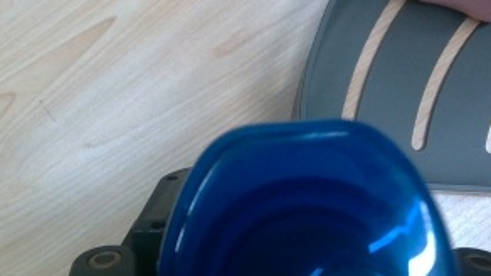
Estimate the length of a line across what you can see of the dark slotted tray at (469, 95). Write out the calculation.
True size ≈ 10.2 cm
Opposite edges: (445, 9), (445, 191)
Size in pixels = 191 − 9 = 182 px
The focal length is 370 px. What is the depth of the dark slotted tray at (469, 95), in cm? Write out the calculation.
Distance from the camera = focal length × true size ÷ size in pixels = 370 × 10.2 ÷ 182 = 20.7 cm
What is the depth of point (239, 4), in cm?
20.8
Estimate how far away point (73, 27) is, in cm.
21.0
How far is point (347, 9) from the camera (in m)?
0.204
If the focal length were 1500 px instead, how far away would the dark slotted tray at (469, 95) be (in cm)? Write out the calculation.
Distance from the camera = focal length × true size ÷ size in pixels = 1500 × 10.2 ÷ 182 = 84.1 cm
